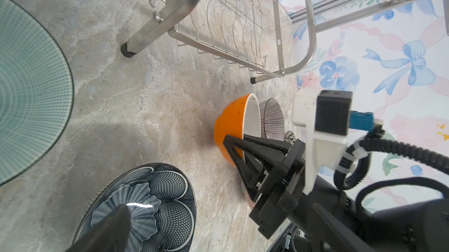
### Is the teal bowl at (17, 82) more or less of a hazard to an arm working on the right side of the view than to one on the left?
less

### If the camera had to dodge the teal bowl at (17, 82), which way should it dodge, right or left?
right

